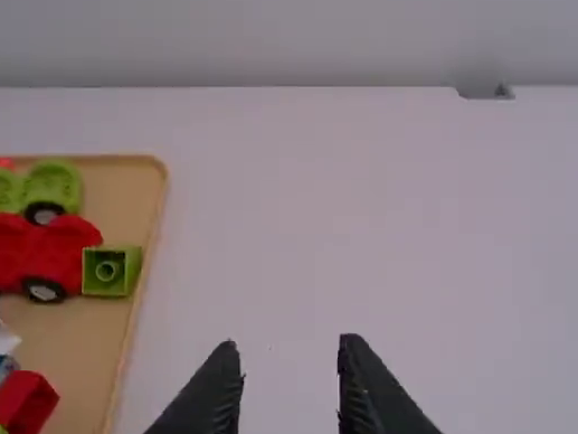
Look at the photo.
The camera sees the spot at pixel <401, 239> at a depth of 353mm.
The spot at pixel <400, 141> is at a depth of 448mm.
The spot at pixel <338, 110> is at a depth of 490mm.
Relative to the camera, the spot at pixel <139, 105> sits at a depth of 492mm.
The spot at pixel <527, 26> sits 510mm from the camera.
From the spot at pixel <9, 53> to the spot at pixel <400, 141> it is 470mm.
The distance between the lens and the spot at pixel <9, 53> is 512mm.
